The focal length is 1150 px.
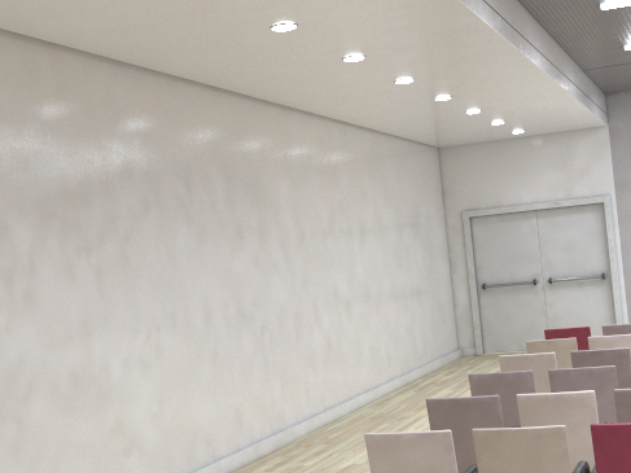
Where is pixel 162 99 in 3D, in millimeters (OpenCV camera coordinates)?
(-1304, -1169, 9766)

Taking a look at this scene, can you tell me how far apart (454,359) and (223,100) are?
8.90 metres

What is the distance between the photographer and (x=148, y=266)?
30.2 ft

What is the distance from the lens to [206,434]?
9.90 metres

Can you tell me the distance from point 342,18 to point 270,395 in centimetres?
441

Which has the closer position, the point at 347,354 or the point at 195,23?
the point at 195,23

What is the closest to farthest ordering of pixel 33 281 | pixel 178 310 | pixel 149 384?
pixel 33 281, pixel 149 384, pixel 178 310

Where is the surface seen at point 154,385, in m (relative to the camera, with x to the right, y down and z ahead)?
(-1.28, 1.19, 9.11)

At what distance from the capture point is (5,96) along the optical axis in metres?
7.57

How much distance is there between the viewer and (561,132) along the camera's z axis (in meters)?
18.7

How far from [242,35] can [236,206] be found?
278cm

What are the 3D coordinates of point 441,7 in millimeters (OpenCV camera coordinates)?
(896, -1638, 8284)

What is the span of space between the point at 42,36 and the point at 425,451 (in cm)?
408

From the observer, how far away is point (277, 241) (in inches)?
471

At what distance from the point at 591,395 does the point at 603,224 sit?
12385 millimetres

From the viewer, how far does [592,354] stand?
353 inches

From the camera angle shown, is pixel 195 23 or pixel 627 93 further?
pixel 627 93

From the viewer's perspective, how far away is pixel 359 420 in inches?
500

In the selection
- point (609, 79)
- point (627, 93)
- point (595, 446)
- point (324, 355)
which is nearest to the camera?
point (595, 446)

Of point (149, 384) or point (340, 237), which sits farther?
point (340, 237)

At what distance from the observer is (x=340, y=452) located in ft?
34.9

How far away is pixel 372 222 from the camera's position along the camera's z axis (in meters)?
15.3

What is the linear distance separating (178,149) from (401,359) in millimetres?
6887
